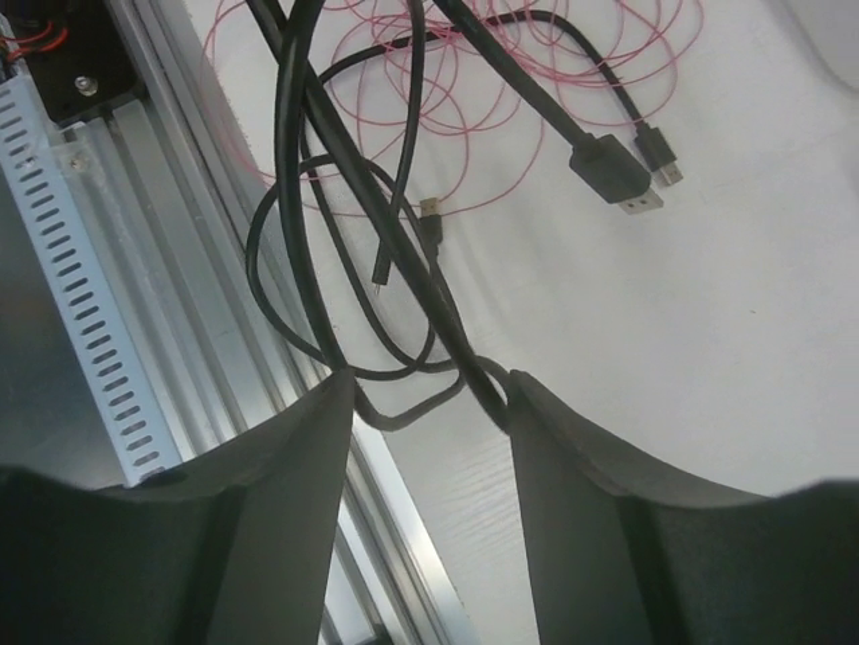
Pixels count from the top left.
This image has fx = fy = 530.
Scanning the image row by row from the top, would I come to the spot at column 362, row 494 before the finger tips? No.
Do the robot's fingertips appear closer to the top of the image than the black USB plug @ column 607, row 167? No.
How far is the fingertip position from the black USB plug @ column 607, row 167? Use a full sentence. From the end effector fingertips to the black USB plug @ column 607, row 167 it is 12.3 centimetres.
